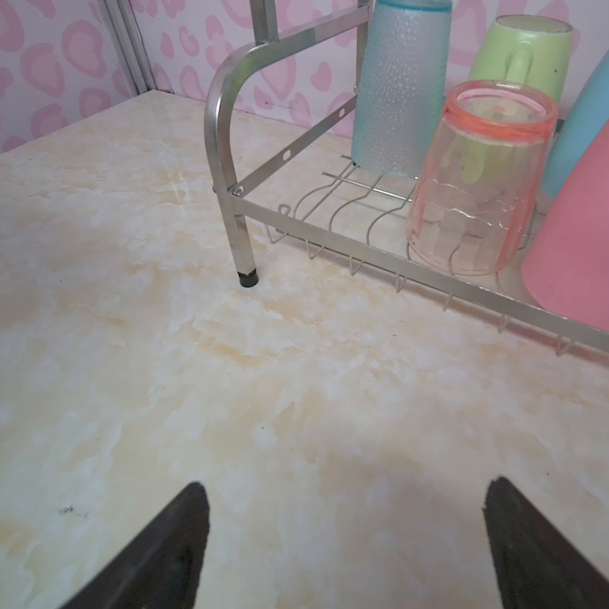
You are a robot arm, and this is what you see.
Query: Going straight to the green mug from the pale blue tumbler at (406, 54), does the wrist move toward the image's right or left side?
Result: Right
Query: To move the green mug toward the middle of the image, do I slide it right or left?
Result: Left
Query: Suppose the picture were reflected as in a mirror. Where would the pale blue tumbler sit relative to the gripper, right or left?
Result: Left
